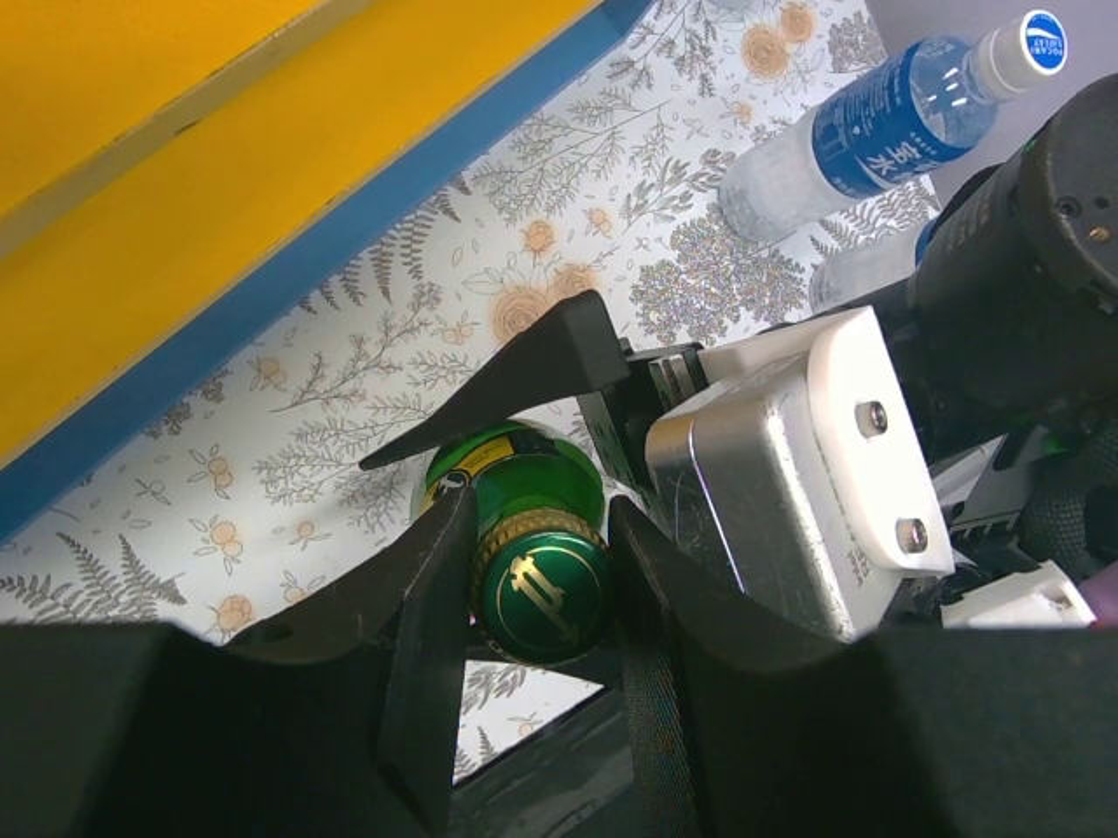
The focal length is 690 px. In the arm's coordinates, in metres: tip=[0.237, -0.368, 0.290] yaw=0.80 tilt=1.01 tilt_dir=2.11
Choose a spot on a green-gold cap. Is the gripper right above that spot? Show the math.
Green-gold cap: at (542, 575)
Where the gripper would land: (538, 508)
Gap right in the picture ≈ -0.008 m
Gap up in the picture ≈ -0.010 m
Picture right, in the arm's axes = (cos(yaw), sin(yaw)) = (cos(0.80), sin(0.80)) = (0.697, 0.717)
Picture up, in the arm's axes = (-sin(yaw), cos(yaw)) = (-0.717, 0.697)
Move = gap right × picture right + gap up × picture up = -0.008 × (0.697, 0.717) + (-0.010) × (-0.717, 0.697) = (0.002, -0.013) m
Goal = tip + move = (0.237, -0.368) + (0.002, -0.013) = (0.239, -0.381) m
Length of the move = √(0.002² + (-0.013)²) = 0.013 m
Lined up (within 0.02 m)? 0.013 < 0.02, so yes
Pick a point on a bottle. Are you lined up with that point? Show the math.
Bottle: at (917, 112)
Where the gripper would land: (538, 508)
Gap right in the picture ≈ 0.233 m
Gap up in the picture ≈ 0.186 m
Picture right, in the arm's axes = (cos(yaw), sin(yaw)) = (cos(0.80), sin(0.80)) = (0.697, 0.717)
Picture up, in the arm's axes = (-sin(yaw), cos(yaw)) = (-0.717, 0.697)
Move = gap right × picture right + gap up × picture up = 0.233 × (0.697, 0.717) + 0.186 × (-0.717, 0.697) = (0.029, 0.297) m
Goal = tip + move = (0.237, -0.368) + (0.029, 0.297) = (0.266, -0.071) m
Length of the move = √(0.029² + 0.297²) = 0.298 m
Lined up (within 0.02 m)? 0.298 ≥ 0.02, so no
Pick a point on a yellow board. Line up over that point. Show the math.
Yellow board: at (161, 243)
Where the gripper would land: (538, 508)
Gap right in the picture ≈ -0.093 m
Gap up in the picture ≈ 0.088 m
Picture right, in the arm's axes = (cos(yaw), sin(yaw)) = (cos(0.80), sin(0.80)) = (0.697, 0.717)
Picture up, in the arm's axes = (-sin(yaw), cos(yaw)) = (-0.717, 0.697)
Move = gap right × picture right + gap up × picture up = -0.093 × (0.697, 0.717) + 0.088 × (-0.717, 0.697) = (-0.128, -0.005) m
Goal = tip + move = (0.237, -0.368) + (-0.128, -0.005) = (0.109, -0.373) m
Length of the move = √((-0.128)² + (-0.005)²) = 0.128 m
Lined up before the move (within 0.02 m)? 0.128 ≥ 0.02, so no
